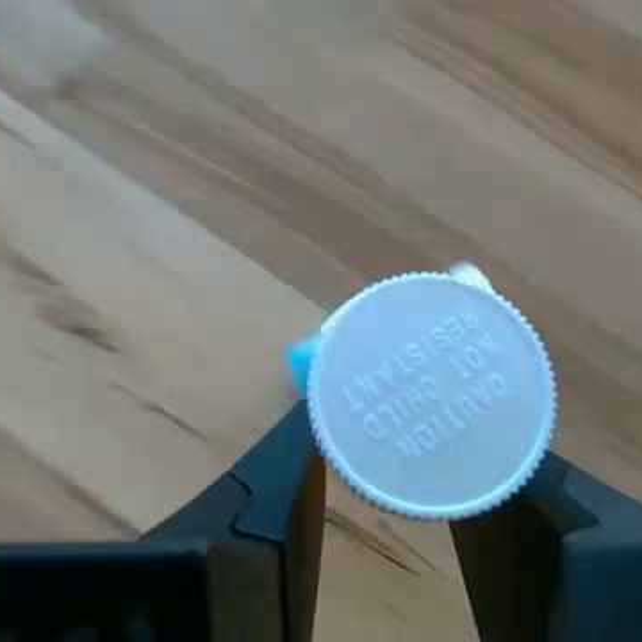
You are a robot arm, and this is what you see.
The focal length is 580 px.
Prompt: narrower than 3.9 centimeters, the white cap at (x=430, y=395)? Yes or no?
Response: Yes.

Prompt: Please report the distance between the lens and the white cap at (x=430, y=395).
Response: The white cap at (x=430, y=395) sits about 6.8 centimeters away.

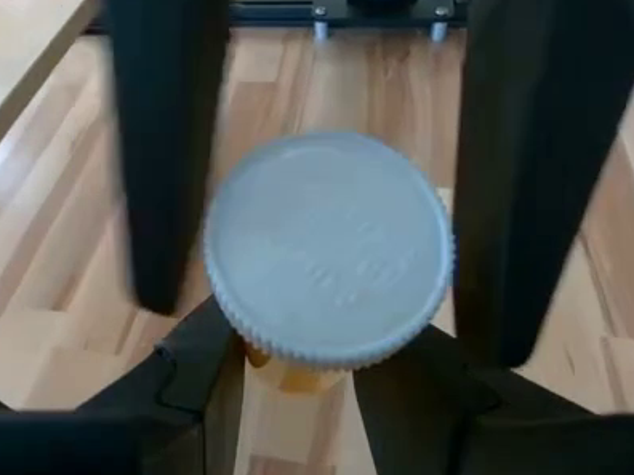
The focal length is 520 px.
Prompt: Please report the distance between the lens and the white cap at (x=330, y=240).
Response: The white cap at (x=330, y=240) sits about 6.6 centimeters away.

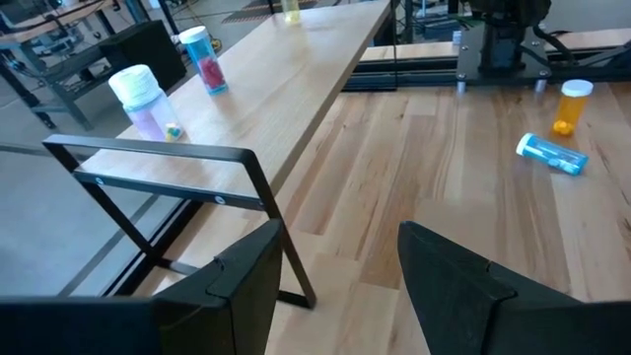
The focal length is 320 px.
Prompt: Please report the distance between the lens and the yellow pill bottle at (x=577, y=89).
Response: The yellow pill bottle at (x=577, y=89) sits about 34.8 centimeters away.

